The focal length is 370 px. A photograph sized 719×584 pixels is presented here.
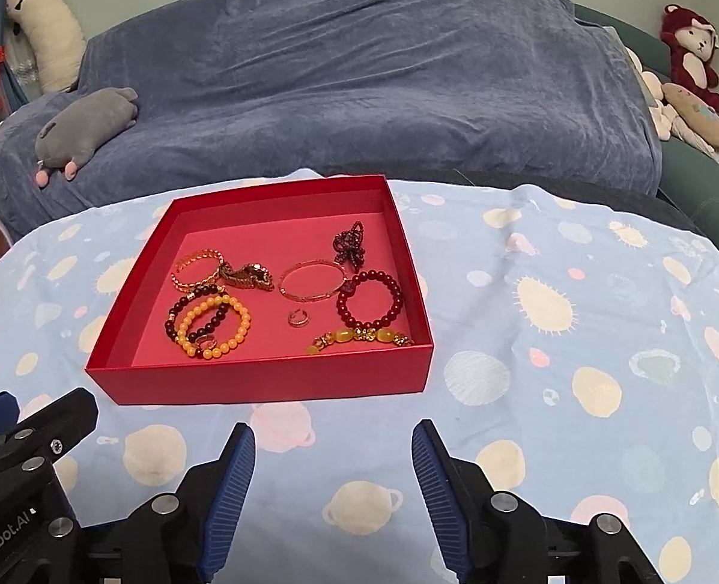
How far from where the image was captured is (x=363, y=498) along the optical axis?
0.193 metres

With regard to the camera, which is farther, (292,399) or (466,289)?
(466,289)

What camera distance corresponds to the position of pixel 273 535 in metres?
0.176

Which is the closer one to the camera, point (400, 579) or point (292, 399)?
point (400, 579)

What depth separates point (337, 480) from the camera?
0.203 m

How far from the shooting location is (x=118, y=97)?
1.012 meters

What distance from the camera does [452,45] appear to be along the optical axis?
105.2 cm

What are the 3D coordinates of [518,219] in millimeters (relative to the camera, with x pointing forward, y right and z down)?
(393, 180, -86)

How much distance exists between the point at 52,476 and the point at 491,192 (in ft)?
1.673

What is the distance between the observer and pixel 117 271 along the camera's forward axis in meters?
0.375

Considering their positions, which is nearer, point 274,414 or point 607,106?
point 274,414

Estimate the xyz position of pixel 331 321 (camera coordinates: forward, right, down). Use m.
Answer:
(0.300, -0.023, 0.024)

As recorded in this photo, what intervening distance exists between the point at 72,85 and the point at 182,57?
606mm

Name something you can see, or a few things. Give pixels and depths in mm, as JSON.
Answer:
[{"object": "shallow red cardboard tray", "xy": [265, 384], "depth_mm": 228}, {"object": "blue-covered sofa", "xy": [361, 92], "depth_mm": 1029}]

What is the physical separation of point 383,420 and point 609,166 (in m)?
1.093

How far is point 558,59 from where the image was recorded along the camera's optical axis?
1022 millimetres

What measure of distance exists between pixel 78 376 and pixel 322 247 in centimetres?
27.0

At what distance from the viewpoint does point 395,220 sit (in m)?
0.332
